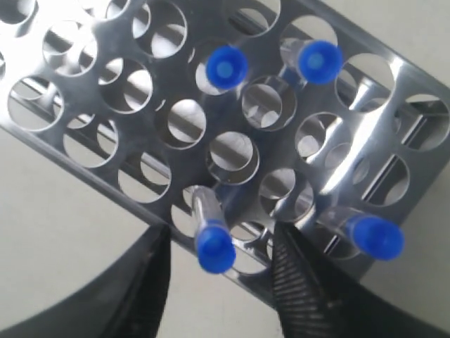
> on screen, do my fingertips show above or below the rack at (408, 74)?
below
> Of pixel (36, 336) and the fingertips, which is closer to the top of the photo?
the fingertips
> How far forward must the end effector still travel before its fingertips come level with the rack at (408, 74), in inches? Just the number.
1.2
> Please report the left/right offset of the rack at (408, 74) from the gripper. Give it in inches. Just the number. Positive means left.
-2.8
